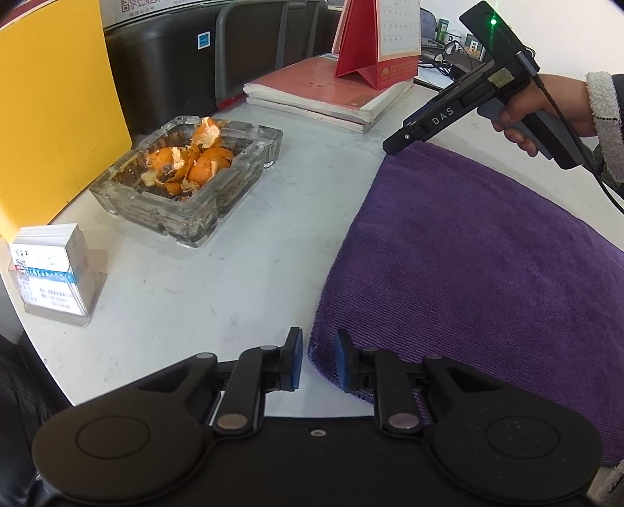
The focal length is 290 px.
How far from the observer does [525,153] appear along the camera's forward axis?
364mm

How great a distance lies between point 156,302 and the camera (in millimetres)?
180

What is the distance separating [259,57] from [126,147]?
0.724ft

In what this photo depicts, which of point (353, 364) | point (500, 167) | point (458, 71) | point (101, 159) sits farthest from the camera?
point (458, 71)

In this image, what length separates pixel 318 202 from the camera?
0.244 meters

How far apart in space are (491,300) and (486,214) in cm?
10.3

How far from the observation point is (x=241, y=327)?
17.4 cm

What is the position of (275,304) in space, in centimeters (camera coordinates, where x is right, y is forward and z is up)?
(-2.6, 18.5, -2.6)

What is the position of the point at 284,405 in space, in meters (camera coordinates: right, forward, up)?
(-0.018, 0.147, -0.078)

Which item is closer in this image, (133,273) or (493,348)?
(493,348)

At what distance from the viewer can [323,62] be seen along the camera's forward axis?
418 millimetres

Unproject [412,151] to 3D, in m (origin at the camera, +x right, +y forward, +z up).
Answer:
(0.110, 0.305, 0.130)

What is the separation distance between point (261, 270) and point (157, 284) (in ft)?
0.258

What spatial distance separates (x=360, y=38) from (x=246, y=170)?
0.983 ft

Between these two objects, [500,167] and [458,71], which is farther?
[458,71]

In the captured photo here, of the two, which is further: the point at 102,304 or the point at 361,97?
the point at 361,97

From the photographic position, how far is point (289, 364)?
9.8 cm

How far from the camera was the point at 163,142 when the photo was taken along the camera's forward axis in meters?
0.252

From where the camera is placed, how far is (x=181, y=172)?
225mm

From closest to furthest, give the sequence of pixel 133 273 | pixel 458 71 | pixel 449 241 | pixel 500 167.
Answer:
pixel 133 273, pixel 449 241, pixel 500 167, pixel 458 71

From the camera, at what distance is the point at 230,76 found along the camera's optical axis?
0.309m

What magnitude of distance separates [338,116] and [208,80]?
0.559 feet

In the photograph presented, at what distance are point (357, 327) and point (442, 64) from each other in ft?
2.809
